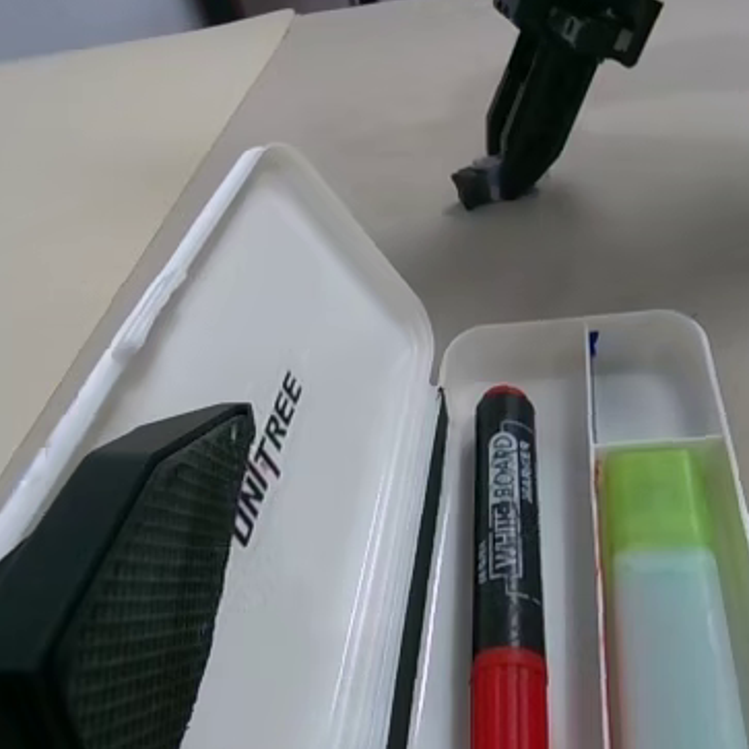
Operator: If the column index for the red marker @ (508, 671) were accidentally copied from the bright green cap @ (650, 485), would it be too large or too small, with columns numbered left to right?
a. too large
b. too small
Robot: a
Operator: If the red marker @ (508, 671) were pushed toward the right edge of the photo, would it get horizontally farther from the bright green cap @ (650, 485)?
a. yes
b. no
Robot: b
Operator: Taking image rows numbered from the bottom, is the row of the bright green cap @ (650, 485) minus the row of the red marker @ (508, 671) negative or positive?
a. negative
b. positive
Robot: b
